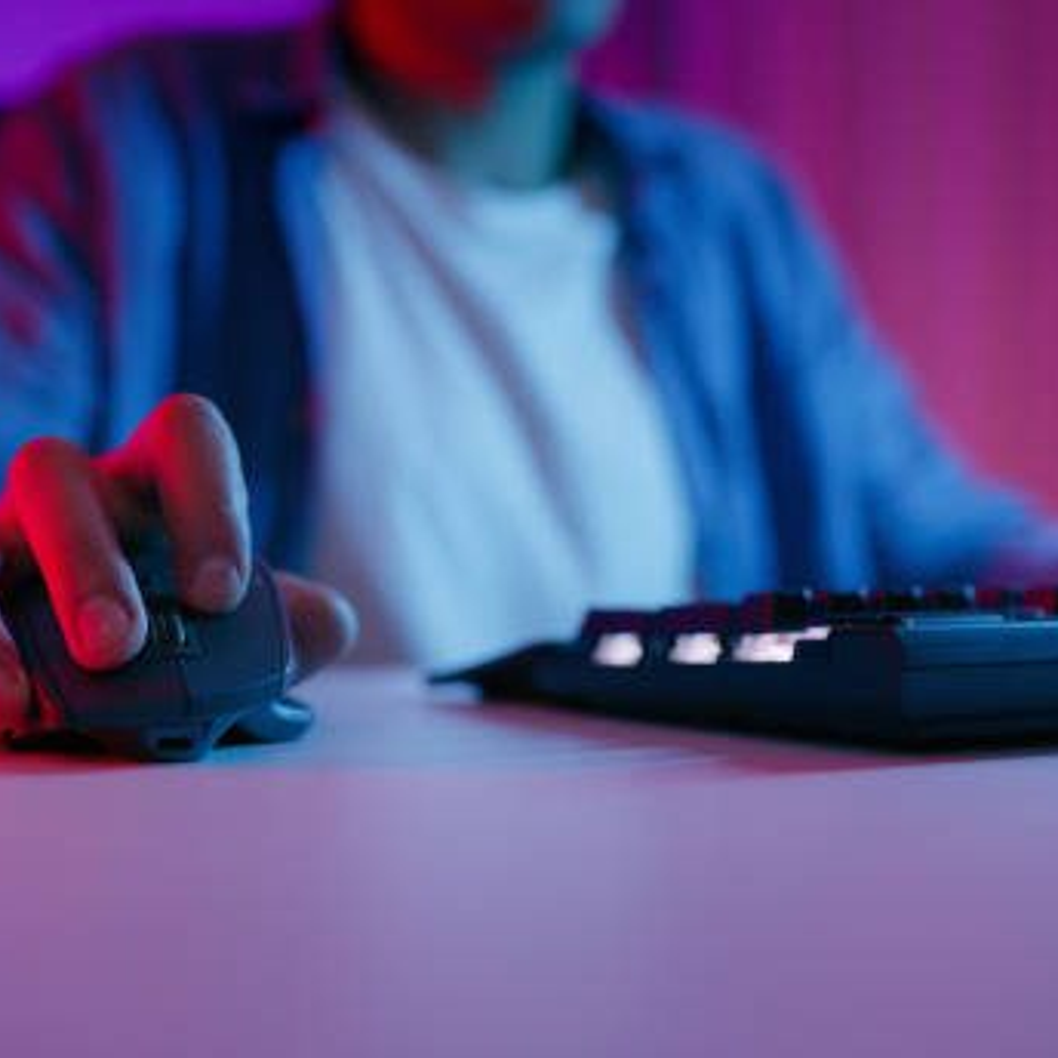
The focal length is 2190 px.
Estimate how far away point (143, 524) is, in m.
0.66
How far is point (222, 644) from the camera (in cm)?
59.9
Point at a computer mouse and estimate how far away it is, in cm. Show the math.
Position in the image: (167, 672)
Opposite edges: (26, 665), (293, 672)
Size in pixels = √((293 - 26)² + (672 - 665)²) = 267 px
Real size ≈ 7.3 cm
Depth = focal length · real size / size in pixels = 2190 · 7.3 / 267 = 59.9 cm
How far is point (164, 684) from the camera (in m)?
0.59
